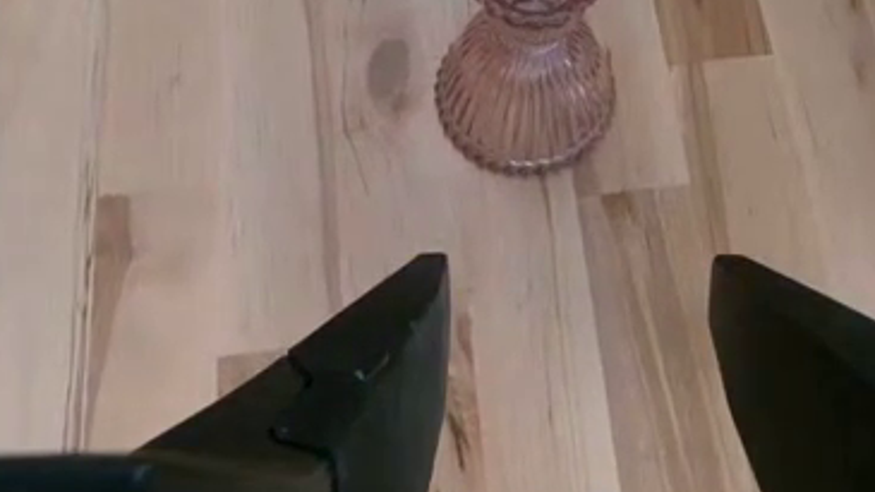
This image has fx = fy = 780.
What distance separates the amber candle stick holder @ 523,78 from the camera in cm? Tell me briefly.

26.1 cm or so.

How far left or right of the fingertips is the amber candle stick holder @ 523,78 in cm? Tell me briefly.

About 0.9 cm left.

